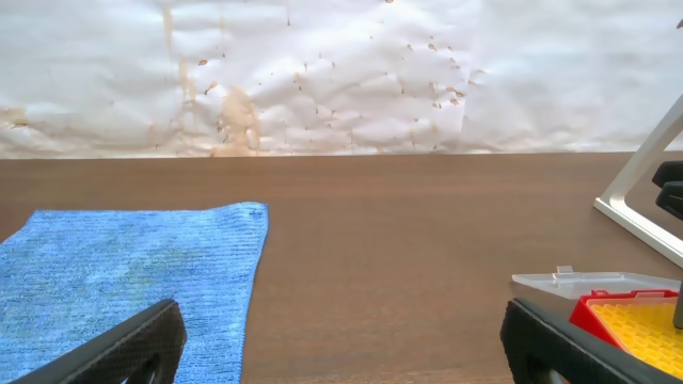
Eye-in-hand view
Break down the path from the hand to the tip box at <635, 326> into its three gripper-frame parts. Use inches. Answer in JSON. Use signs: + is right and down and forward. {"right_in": 7.9, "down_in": 4.4, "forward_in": 4.4}
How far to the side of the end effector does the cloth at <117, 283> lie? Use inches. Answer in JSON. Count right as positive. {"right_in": -8.8}
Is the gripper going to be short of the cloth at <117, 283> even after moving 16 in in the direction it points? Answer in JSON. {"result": false}
